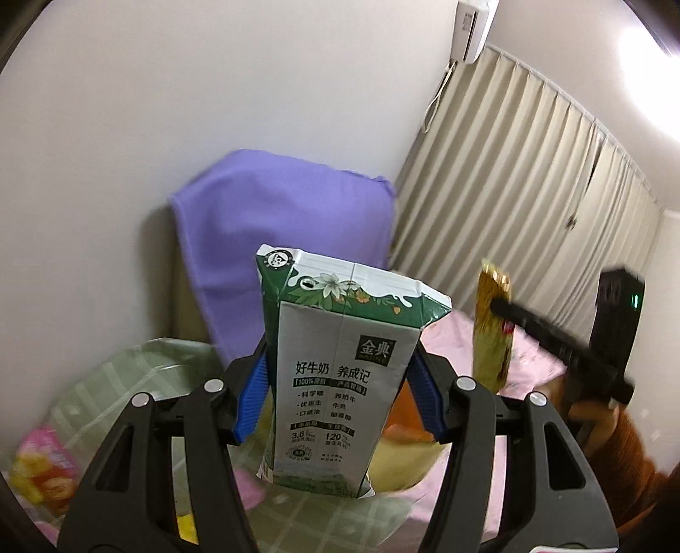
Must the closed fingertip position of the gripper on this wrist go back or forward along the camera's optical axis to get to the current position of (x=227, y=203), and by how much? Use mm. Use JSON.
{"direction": "forward", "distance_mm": 119}

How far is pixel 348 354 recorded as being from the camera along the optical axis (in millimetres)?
93

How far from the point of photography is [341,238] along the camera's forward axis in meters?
0.433

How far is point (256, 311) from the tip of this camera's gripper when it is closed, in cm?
20.9

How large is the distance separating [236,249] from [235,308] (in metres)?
0.071

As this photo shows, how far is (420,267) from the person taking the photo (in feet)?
6.586

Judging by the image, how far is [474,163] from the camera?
1621mm

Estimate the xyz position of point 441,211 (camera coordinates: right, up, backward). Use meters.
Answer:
(0.788, 0.475, -1.821)

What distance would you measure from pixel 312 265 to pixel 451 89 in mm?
2167

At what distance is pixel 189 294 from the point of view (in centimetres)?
28.0

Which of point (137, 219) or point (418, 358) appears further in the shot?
point (137, 219)

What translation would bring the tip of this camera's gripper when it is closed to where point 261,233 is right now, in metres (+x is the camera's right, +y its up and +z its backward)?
(-0.086, 0.082, -0.160)

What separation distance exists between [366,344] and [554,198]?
221.0 cm

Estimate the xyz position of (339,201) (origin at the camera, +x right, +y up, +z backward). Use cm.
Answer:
(0.6, 13.4, -46.5)

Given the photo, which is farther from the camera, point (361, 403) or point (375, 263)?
point (375, 263)

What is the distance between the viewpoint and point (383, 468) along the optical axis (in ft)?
0.716

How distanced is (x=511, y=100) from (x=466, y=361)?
1.920 m

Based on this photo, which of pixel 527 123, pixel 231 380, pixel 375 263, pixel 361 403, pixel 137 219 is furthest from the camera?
pixel 527 123

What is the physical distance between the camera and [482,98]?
1429mm

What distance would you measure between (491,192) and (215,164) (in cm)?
196.1

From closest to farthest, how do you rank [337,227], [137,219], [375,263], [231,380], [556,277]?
[231,380]
[137,219]
[337,227]
[375,263]
[556,277]

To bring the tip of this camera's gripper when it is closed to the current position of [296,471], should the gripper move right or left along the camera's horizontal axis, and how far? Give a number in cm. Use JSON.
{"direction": "left", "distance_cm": 2.3}

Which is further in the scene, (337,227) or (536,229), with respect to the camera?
(536,229)

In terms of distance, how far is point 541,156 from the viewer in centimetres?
137.1

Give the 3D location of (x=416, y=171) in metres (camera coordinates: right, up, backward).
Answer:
(0.599, 0.775, -1.789)

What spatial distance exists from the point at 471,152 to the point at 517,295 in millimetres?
1181

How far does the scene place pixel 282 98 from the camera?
0.949 ft
